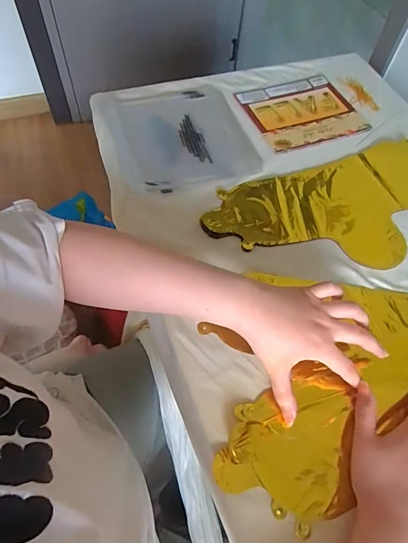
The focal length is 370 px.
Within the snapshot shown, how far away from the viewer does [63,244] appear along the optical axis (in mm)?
369

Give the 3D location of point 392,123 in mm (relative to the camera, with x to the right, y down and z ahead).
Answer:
(338, -266, 657)

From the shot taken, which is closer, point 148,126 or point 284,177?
point 284,177

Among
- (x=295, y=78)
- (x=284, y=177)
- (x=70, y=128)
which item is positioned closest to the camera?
(x=284, y=177)

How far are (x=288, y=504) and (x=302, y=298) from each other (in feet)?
0.647

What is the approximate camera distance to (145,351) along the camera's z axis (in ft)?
2.169

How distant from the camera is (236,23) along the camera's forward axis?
1.758 metres

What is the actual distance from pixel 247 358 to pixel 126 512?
0.642 ft

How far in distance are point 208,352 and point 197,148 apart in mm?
337

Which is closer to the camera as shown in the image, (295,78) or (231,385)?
(231,385)

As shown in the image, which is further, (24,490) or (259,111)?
(259,111)

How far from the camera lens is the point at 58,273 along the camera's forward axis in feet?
1.183

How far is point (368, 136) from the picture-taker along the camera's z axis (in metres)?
0.639

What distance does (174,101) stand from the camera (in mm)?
647

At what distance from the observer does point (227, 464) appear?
1.176 ft

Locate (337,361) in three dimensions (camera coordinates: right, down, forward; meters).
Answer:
(0.137, 0.093, 0.375)

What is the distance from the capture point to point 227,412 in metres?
0.385

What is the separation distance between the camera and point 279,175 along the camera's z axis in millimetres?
567

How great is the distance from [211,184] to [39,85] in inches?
62.07

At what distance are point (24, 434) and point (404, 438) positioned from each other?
0.338 meters

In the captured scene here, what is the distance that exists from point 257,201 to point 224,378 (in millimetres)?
263

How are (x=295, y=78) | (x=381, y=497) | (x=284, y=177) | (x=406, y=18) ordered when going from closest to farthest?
(x=381, y=497)
(x=284, y=177)
(x=295, y=78)
(x=406, y=18)

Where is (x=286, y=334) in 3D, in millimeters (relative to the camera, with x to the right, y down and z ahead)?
(82, 63, 364)
